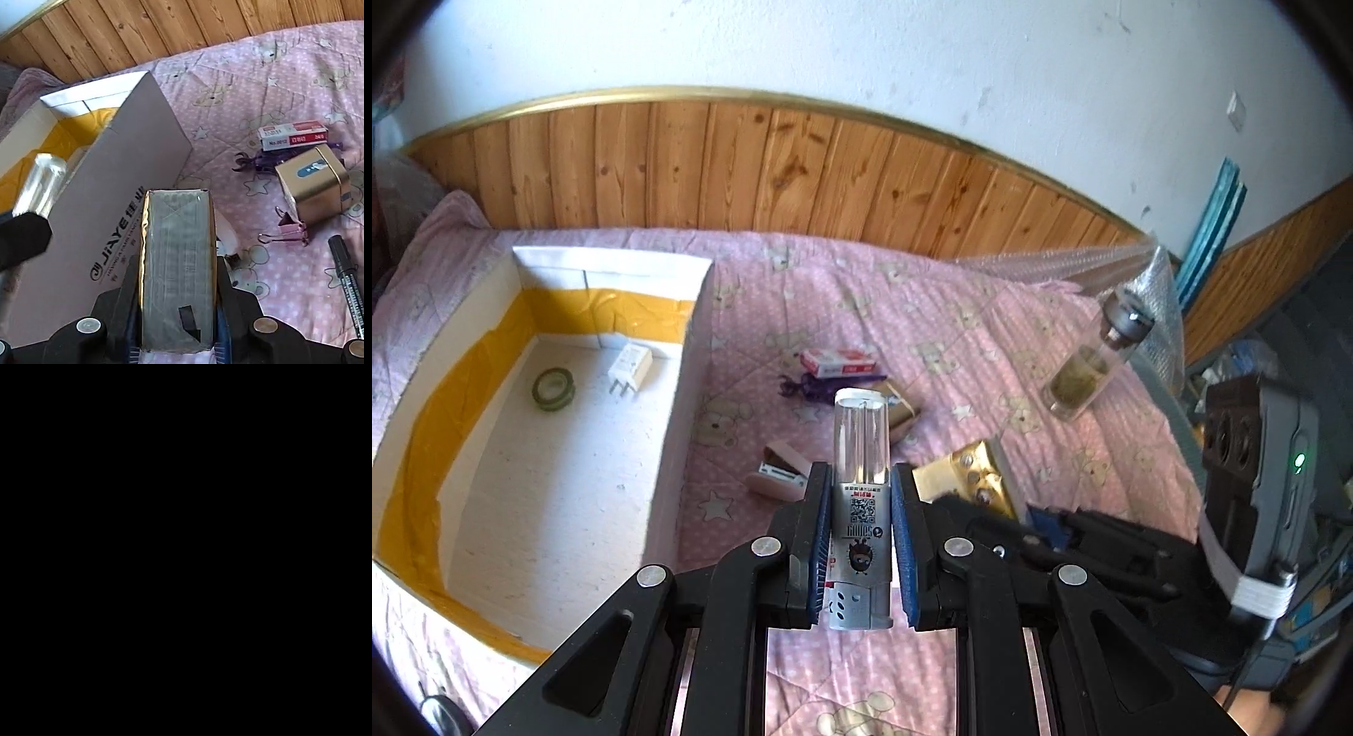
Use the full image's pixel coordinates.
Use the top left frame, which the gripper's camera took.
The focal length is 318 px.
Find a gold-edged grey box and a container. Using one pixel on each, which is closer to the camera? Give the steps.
Gold-edged grey box: at (178, 246), depth ~ 9.8 cm
Container: at (124, 163), depth ~ 30.0 cm
Comparison: 9.8 < 30.0
Closer: gold-edged grey box
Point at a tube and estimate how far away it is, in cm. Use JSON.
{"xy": [41, 184], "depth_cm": 12.8}
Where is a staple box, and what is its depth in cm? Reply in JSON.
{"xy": [292, 135], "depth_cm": 30.0}
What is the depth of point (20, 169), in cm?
43.1
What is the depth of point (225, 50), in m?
0.533
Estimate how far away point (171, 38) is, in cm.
60.6
